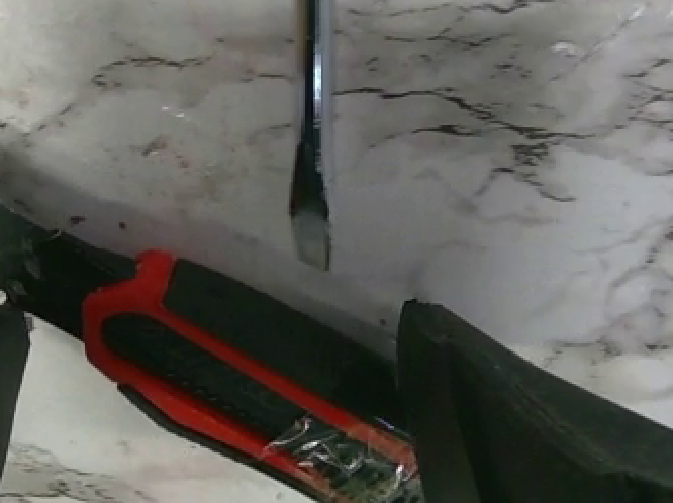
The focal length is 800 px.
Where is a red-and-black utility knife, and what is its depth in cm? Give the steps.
Position in the image: (235, 370)
Edges: (131, 400), (203, 266)
Span in the image = √((203 - 131)² + (400 - 266)²) = 152 px
Actual span ≈ 2.8 cm
Depth = focal length · actual span / span in the image = 800 · 2.8 / 152 = 14.7 cm
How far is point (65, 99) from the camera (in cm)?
13.5
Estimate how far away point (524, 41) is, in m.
0.119
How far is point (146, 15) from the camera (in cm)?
12.5
